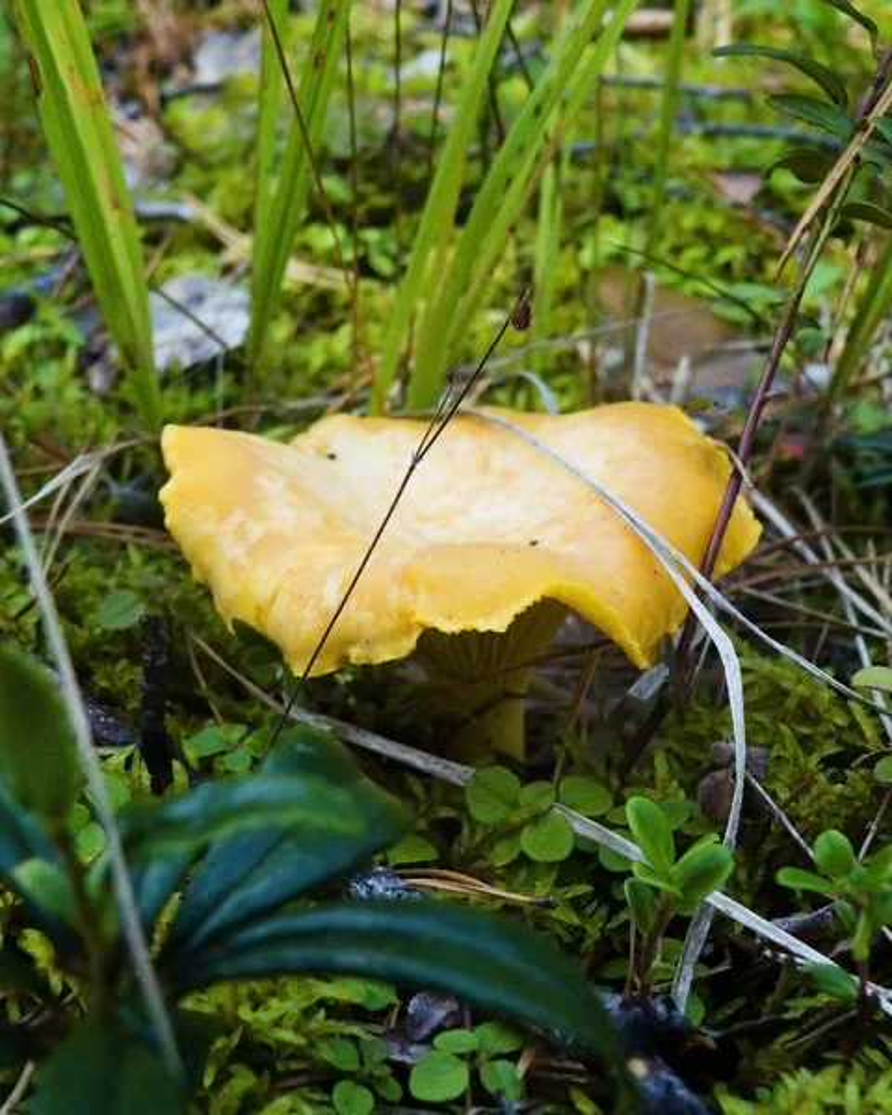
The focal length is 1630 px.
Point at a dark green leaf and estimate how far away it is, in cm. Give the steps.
Position in the image: (419, 959)
Edge pixels: (173, 967), (597, 1000)
Size in the image = sqrt((597 - 173)^2 + (1000 - 967)^2) = 425 px
Actual size ≈ 3.5 cm
Distance from the camera = focal length * actual size / size in the image = 1630 * 3.5 / 425 = 13.4 cm
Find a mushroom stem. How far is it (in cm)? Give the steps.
Position in the image: (489, 677)
Edge pixels: (454, 749), (539, 601)
Size in the image = sqrt((539 - 454)^2 + (749 - 601)^2) = 171 px
Actual size ≈ 2.2 cm
Distance from the camera = focal length * actual size / size in the image = 1630 * 2.2 / 171 = 21.0 cm
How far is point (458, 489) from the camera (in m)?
0.217
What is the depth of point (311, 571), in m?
0.183
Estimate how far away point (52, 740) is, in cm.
13.2
